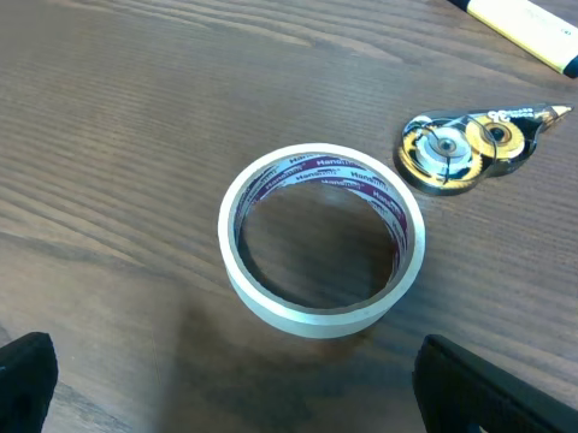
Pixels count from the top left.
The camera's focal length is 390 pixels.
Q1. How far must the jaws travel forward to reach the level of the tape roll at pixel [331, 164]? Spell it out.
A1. twelve centimetres

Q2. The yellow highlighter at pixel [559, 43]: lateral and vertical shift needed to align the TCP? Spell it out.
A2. right by nineteen centimetres, up by six centimetres

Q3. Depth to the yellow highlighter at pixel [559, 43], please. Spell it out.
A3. twenty-three centimetres

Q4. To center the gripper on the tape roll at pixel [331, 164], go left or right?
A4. right

